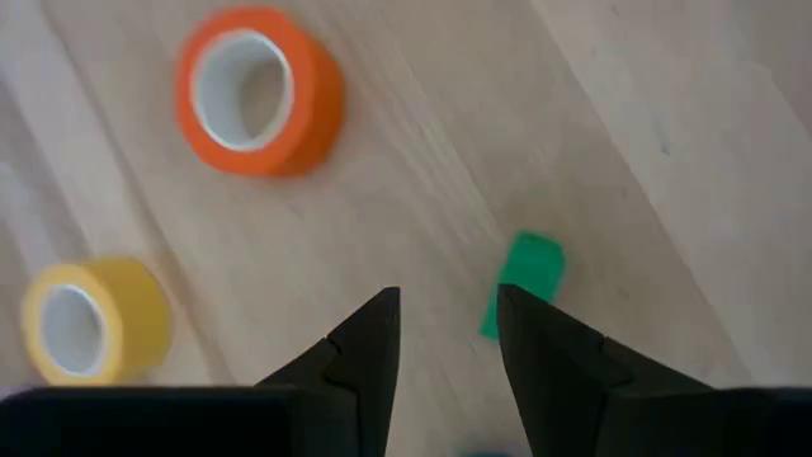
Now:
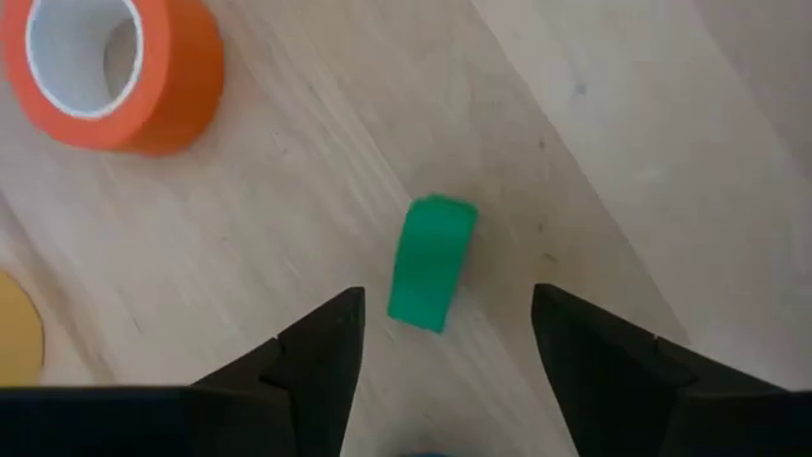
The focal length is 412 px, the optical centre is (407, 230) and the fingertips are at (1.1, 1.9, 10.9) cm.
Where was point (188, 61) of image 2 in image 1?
[322, 104]
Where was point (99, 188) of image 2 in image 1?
[229, 203]
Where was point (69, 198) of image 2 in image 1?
[202, 210]
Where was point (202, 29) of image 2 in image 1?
[332, 75]
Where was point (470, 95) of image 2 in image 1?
[561, 145]
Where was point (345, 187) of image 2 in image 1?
[444, 217]
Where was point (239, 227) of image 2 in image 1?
[347, 245]
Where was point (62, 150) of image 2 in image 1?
[199, 169]
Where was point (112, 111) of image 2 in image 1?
[262, 147]
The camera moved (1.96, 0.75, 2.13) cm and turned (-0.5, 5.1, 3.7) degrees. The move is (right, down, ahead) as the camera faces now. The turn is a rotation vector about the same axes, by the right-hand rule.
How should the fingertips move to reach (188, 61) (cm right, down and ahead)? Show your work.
Match in image 1: (322, 104)
Lens distortion: small
Without the rotation = (322, 104) rotated by (0.5, -5.1, -3.7) degrees = (274, 104)
Parallax in x = 274 − 188 = 86 px
Pixels from centre = 274 − 407 = -133 px
Depth = (focal length × move right − pixels from centre × move ahead) ÷ parallax = (412 × 1.96 − (-133) × 2.13) ÷ 86 = (807.52 − (-283.29)) ÷ 86 = 1090.81 ÷ 86 = 12.7 cm
Right of the camera = (x − centre x) × depth ÷ focal length = (188 − 407) × 12.7 ÷ 412 = -6.8 cm
Down from the camera = (y − centre y) × depth ÷ focal length = (61 − 230) × 12.7 ÷ 412 = -5.2 cm
From the fingertips = (right, down, depth) − fingertips = (-6.8, -5.2, 12.7) − (1.1, 1.9, 10.9) = (-7.9, -7.1, 1.8) cm
Between the fingers? no
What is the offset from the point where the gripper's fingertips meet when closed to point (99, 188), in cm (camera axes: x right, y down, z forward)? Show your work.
Match in image 1: (229, 203)
Lens distortion: small
Without the rotation = (229, 203) rotated by (0.5, -5.1, -3.7) degrees = (182, 211)
Parallax in x = 182 − 99 = 83 px
Pixels from centre = 182 − 407 = -225 px
Depth = (focal length × move right − pixels from centre × move ahead) ÷ parallax = (412 × 1.96 − (-225) × 2.13) ÷ 83 = (807.52 − (-479.25)) ÷ 83 = 1286.77 ÷ 83 = 15.5 cm
Right of the camera = (x − centre x) × depth ÷ focal length = (99 − 407) × 15.5 ÷ 412 = -11.6 cm
Down from the camera = (y − centre y) × depth ÷ focal length = (188 − 230) × 15.5 ÷ 412 = -1.6 cm
From the fingertips = (right, down, depth) − fingertips = (-11.6, -1.6, 15.5) − (1.1, 1.9, 10.9) = (-12.7, -3.5, 4.6) cm
Between the fingers? no
